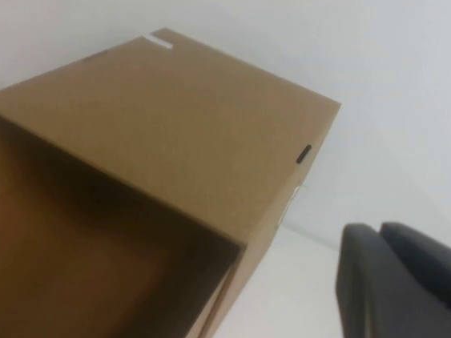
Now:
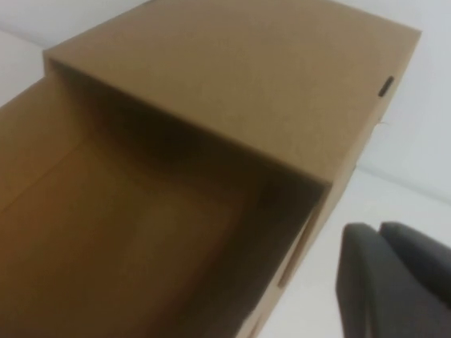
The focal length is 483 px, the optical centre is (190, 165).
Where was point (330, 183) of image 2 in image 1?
[245, 244]
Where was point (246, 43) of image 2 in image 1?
[178, 105]
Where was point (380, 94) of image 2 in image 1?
[297, 161]
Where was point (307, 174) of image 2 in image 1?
[224, 235]
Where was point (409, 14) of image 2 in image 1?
[330, 88]
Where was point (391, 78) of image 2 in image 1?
[309, 146]
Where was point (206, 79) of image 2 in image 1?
[136, 137]
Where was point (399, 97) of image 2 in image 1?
[321, 162]
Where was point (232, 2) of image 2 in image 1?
[169, 65]
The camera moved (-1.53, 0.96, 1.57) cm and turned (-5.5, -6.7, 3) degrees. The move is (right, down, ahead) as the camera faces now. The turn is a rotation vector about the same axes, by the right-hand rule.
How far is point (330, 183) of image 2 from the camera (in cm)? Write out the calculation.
In image 1: (245, 244)
Lens distortion: small
Without the rotation = (245, 244) rotated by (5.5, 6.7, -3) degrees = (305, 194)
Shift in x = 305 - 330 = -25 px
Pixels from centre = 305 - 190 = 115 px
Depth = (focal length * move right - pixels from centre * move ahead) / shift = (483 * (-1.53) - 115 * 1.57) / (-25) = (-738.99 - 180.55) / (-25) = -919.54 / (-25) = 36.8 cm
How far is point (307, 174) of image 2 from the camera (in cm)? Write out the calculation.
In image 1: (224, 235)
Lens distortion: small
Without the rotation = (224, 235) rotated by (5.5, 6.7, -3) degrees = (283, 185)
Shift in x = 283 - 307 = -24 px
Pixels from centre = 283 - 190 = 93 px
Depth = (focal length * move right - pixels from centre * move ahead) / shift = (483 * (-1.53) - 93 * 1.57) / (-24) = (-738.99 - 146.01) / (-24) = -885 / (-24) = 36.9 cm
